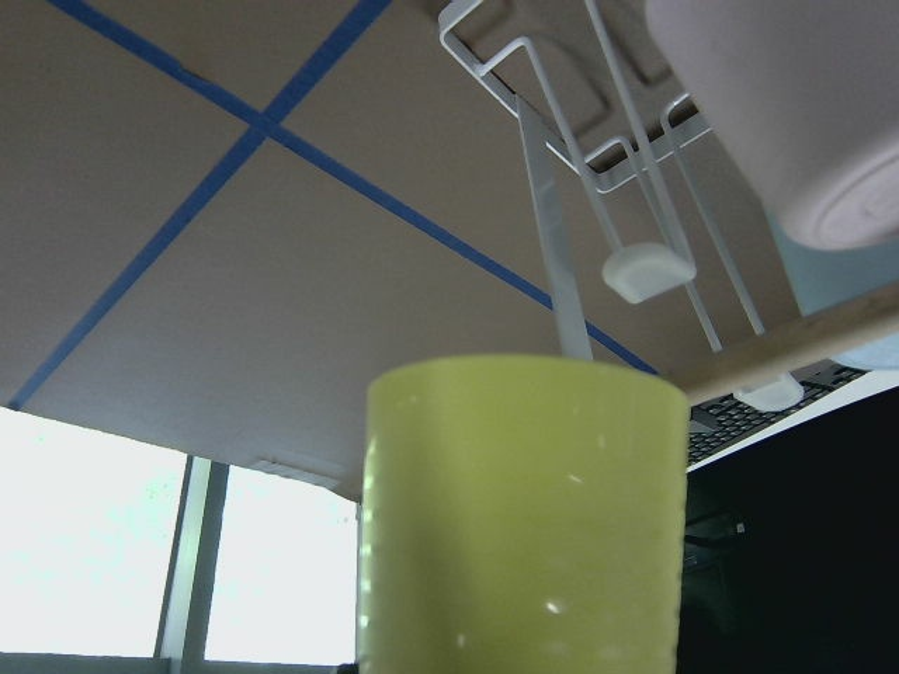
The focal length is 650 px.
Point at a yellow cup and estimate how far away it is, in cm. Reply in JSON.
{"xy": [523, 541], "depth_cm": 8.5}
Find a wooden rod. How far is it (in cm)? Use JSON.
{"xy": [812, 337], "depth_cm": 18.0}
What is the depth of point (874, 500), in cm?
51.7
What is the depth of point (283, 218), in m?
0.372
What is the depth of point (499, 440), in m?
0.088
